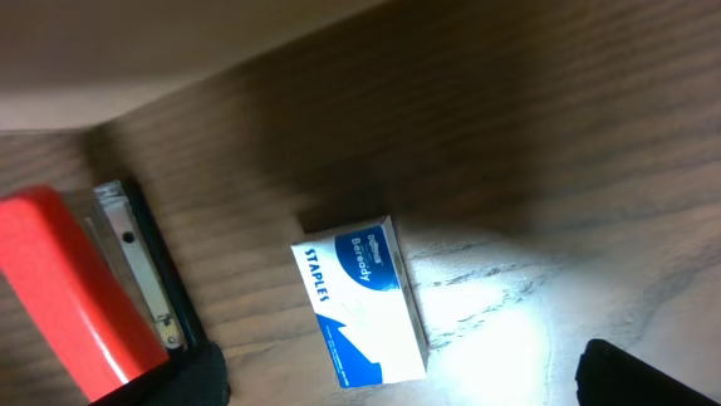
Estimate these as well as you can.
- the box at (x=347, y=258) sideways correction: 1.5 centimetres left
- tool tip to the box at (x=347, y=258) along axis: 3.4 centimetres
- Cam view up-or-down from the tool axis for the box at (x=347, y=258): up
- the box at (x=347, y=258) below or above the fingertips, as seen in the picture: above
